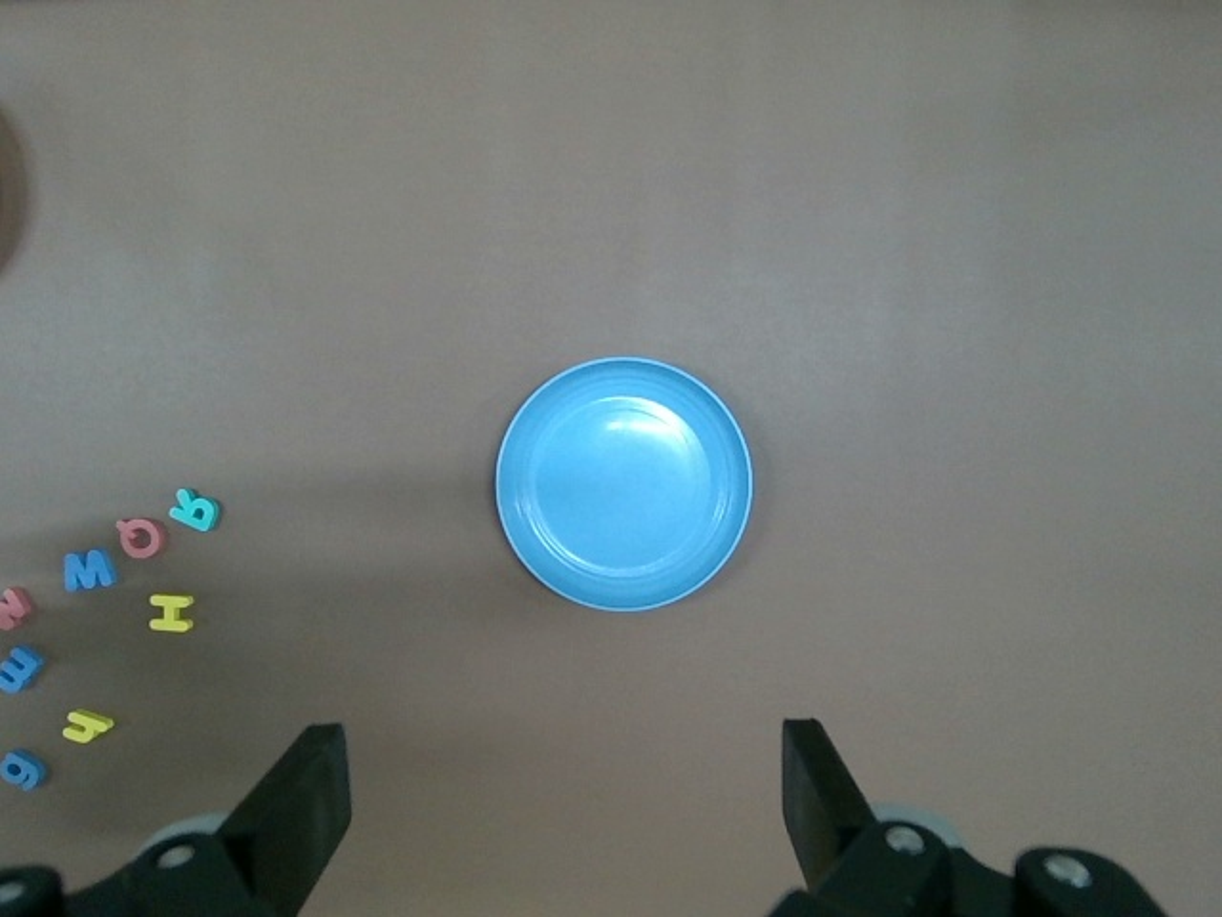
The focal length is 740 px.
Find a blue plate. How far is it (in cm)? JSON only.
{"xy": [625, 463], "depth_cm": 58.6}
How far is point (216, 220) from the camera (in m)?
0.586
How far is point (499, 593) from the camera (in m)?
0.602
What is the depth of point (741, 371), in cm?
58.6
